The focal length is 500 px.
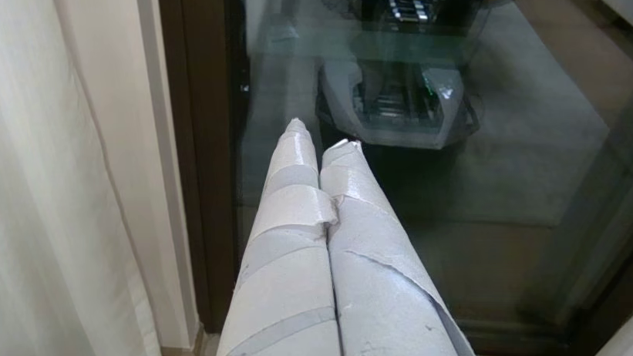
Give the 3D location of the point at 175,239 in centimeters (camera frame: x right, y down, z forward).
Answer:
(-29.9, 13.1, 103.6)

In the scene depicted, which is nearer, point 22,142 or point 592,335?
point 22,142

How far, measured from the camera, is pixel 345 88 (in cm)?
93.4

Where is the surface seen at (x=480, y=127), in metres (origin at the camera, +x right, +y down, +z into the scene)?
(0.310, -0.094, 0.995)

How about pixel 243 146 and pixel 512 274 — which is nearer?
pixel 243 146

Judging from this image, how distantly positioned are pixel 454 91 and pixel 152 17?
53.9 cm

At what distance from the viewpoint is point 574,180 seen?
107.7 centimetres

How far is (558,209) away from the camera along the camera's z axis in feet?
3.71

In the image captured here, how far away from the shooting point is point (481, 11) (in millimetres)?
847

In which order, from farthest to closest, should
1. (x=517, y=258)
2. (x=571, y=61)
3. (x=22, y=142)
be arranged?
1. (x=517, y=258)
2. (x=571, y=61)
3. (x=22, y=142)

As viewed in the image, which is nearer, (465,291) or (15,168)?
(15,168)

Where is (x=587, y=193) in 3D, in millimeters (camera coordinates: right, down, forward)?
(564, 34, 1098)

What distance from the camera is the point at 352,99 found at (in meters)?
0.95

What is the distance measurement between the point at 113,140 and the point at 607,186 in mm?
978

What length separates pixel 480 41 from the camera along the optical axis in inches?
34.69

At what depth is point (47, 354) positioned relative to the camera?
96.6cm

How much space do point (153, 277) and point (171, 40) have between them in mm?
528

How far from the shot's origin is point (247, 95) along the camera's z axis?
942 mm

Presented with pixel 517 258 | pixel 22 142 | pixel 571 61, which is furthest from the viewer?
pixel 517 258

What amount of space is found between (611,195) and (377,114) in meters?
0.54

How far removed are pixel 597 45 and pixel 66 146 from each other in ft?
2.86

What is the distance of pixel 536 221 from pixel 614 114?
0.29m

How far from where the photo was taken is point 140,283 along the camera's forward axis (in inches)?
39.62
